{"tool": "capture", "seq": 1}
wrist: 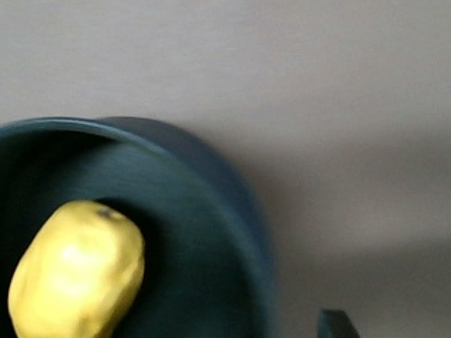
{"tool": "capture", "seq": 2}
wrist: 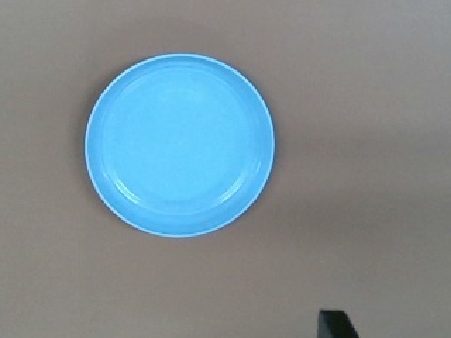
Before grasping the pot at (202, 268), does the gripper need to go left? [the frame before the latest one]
no

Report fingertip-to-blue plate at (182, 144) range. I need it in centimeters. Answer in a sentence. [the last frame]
The blue plate at (182, 144) is located 42.4 centimeters from the end effector's fingertips.

